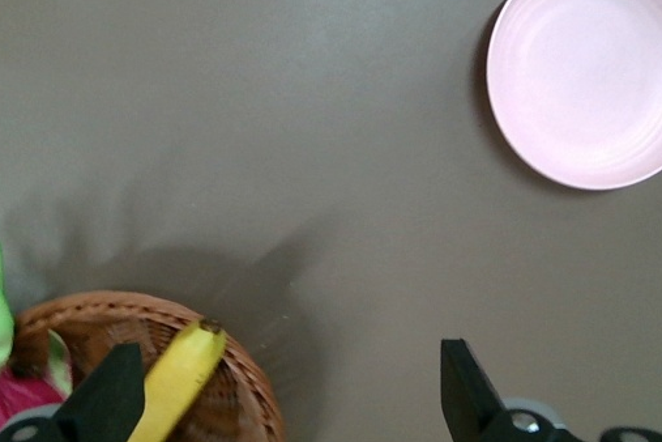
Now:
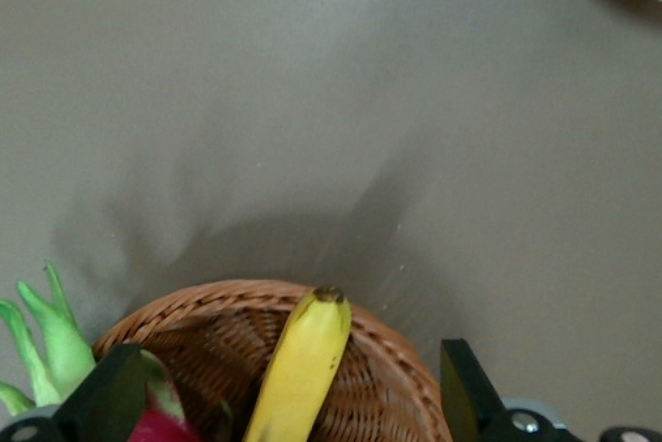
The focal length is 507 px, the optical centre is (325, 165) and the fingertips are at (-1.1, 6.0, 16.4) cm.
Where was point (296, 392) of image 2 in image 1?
[166, 395]
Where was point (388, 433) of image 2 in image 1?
out of view
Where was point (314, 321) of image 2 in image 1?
[192, 342]
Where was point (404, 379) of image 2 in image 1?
[256, 408]
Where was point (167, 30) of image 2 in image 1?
[149, 80]
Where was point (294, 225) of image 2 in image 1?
[207, 261]
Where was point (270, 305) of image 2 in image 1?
[167, 321]
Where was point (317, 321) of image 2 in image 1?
[195, 343]
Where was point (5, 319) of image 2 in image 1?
out of view
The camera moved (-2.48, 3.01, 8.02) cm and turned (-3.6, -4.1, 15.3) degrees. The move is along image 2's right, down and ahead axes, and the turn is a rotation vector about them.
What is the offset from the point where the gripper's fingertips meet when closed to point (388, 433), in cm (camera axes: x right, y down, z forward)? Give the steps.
Same point in image 1: out of view, so can't triangulate
Depth ≈ 33.9 cm
Right of the camera ≈ 4.2 cm
Down from the camera ≈ 18.1 cm
Offset = (right, down, depth) − fingertips = (4.2, 18.1, 33.9) − (-1.1, 6.0, 16.4) = (5.3, 12.1, 17.5) cm
Between the fingers? no
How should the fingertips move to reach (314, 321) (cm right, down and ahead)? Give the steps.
Same point in image 1: (192, 342)
Lens distortion: small
Without the rotation = (192, 342) rotated by (3.6, 4.1, -15.3) degrees = (277, 328)
Parallax in x = 277 − 314 = -37 px
Pixels from centre = 277 − 325 = -48 px
Depth = (focal length × move right − pixels from centre × move ahead) ÷ parallax = (507 × (-2.48) − (-48) × 8.02) ÷ (-37) = (-1257.36 − (-384.96)) ÷ (-37) = -872.4 ÷ (-37) = 23.6 cm
Right of the camera = (x − centre x) × depth ÷ focal length = (314 − 325) × 23.6 ÷ 507 = -0.5 cm
Down from the camera = (y − centre y) × depth ÷ focal length = (321 − 165) × 23.6 ÷ 507 = 7.3 cm
Offset = (right, down, depth) − fingertips = (-0.5, 7.3, 23.6) − (-1.1, 6.0, 16.4) = (0.6, 1.3, 7.2) cm
Between the fingers? no
